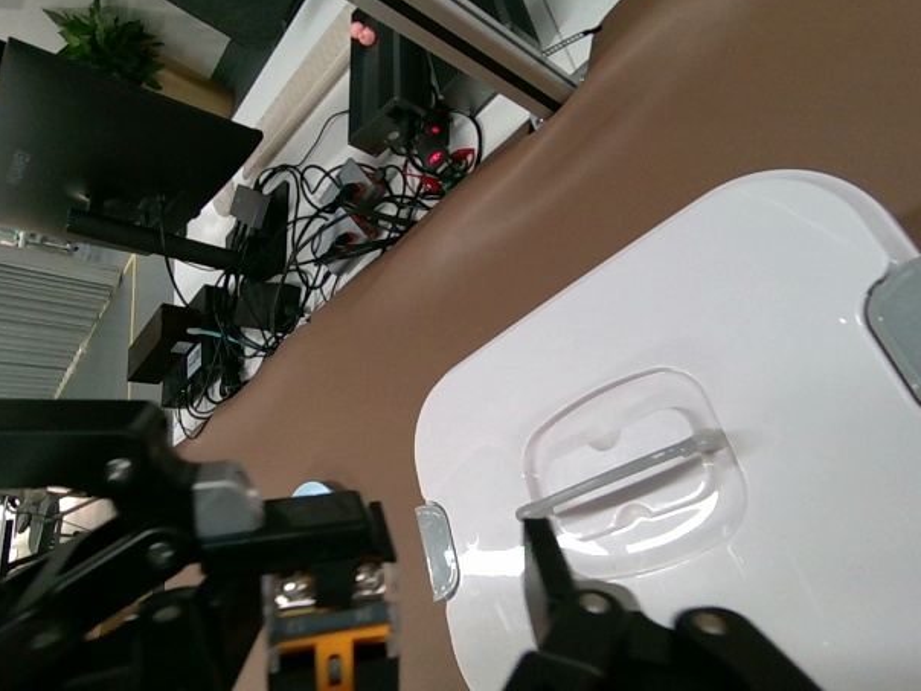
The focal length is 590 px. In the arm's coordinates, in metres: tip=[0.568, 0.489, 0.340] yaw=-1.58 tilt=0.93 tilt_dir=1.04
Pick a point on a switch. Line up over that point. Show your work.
Switch: pixel (327, 636)
Where the gripper would land: (398, 542)
Offset right in the picture ~ 0.008 m (measured parallel to the ground, though from here the point appears left of the landing spot)
Offset up in the picture ~ -0.020 m
Picture right, in the arm's axes = (cos(yaw), sin(yaw)) = (cos(-1.58), sin(-1.58)) = (-0.009, -1.000)
Picture up, in the arm's axes = (-sin(yaw), cos(yaw)) = (1.000, -0.009)
Move = offset right * picture right + offset up * picture up = 0.008 * (-0.009, -1.000) + (-0.020) * (1.000, -0.009) = (-0.020, -0.008) m
Goal = tip + move = (0.568, 0.489) + (-0.020, -0.008) = (0.548, 0.481) m
Distance to move = sqrt((-0.020)**2 + (-0.008)**2) = 0.022 m
Lined up already (within 0.02 m)? 0.022 >= 0.02, so no
